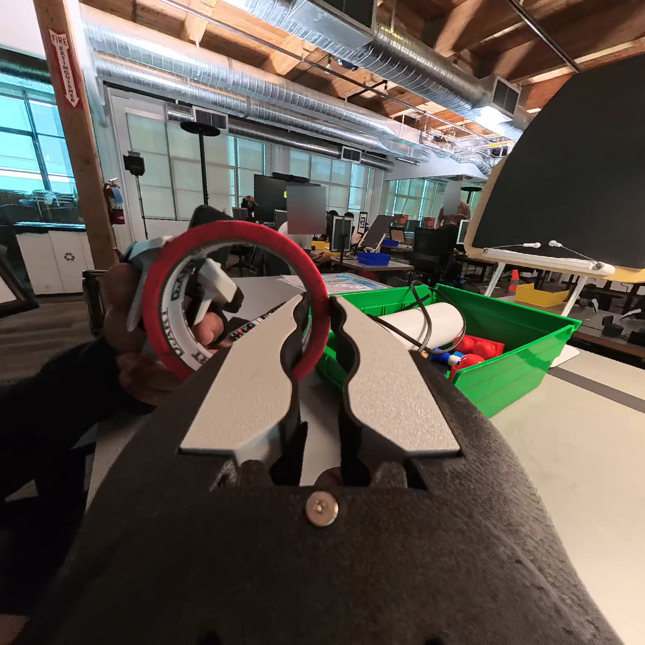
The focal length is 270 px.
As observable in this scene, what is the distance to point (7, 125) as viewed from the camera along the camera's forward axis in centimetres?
333.0

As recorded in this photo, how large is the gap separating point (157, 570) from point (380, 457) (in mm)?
49

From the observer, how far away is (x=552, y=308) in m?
1.704

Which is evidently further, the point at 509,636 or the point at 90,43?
the point at 90,43

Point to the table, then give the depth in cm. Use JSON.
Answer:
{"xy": [565, 471], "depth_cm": 24.9}

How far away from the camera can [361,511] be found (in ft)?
0.166

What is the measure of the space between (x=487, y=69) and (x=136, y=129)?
5643 mm

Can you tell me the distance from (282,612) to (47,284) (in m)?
4.331

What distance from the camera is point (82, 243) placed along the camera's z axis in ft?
10.134

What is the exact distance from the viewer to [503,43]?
11.299ft

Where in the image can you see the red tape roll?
(237, 300)

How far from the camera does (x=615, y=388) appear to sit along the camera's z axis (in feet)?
1.296

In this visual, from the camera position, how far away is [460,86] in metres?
3.169

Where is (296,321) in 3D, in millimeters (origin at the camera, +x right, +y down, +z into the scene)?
(-11, -1, 115)

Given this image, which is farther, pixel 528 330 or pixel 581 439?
pixel 528 330

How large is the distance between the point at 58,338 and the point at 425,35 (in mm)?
5072

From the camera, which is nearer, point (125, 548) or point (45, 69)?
point (125, 548)

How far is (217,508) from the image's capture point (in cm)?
5.0

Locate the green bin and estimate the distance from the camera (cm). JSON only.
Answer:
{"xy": [516, 377], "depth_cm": 28.6}

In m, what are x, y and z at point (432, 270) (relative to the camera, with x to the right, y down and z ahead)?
(1.537, -0.730, 3.780)
